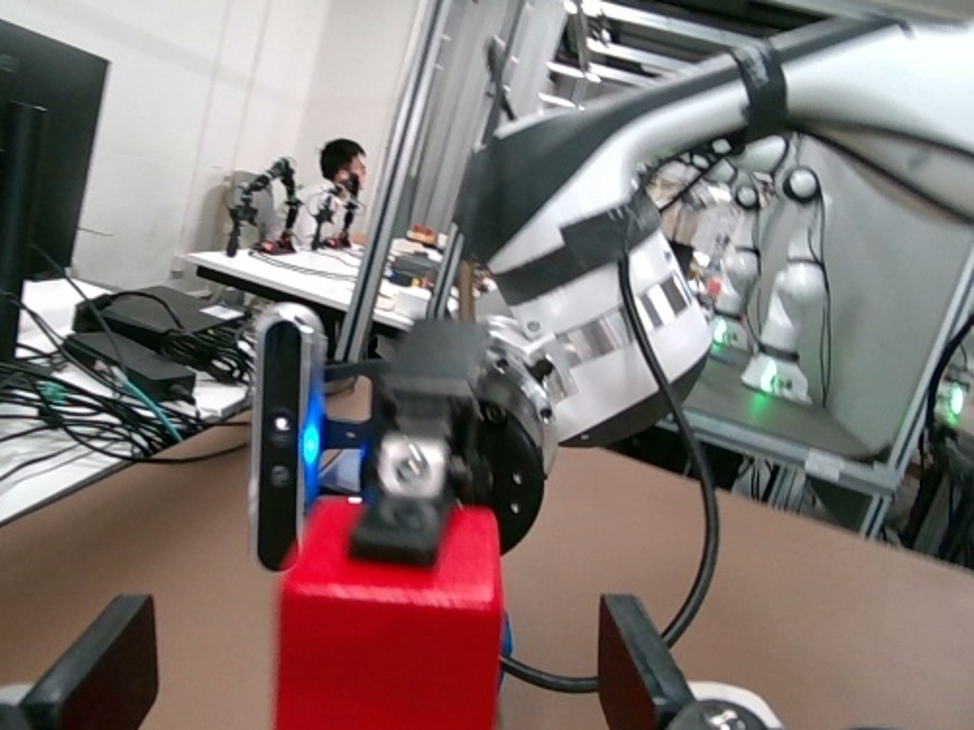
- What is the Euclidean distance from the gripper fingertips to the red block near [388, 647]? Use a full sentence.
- From the end effector fingertips to the red block near [388, 647] it is 0.8 cm.
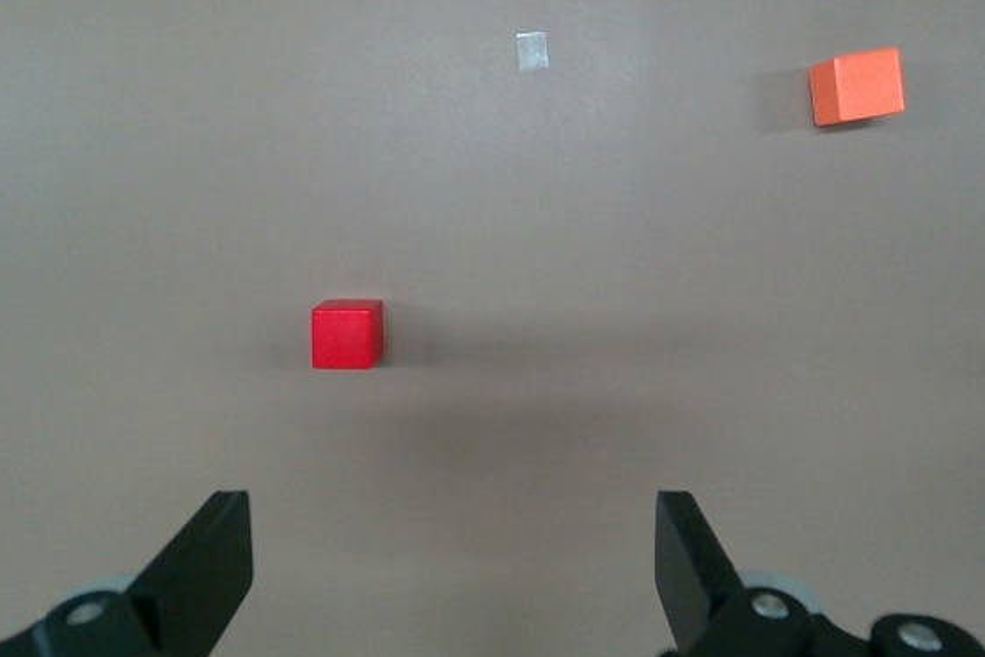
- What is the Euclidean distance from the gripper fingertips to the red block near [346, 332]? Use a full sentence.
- From the end effector fingertips to the red block near [346, 332] it is 38.7 cm.
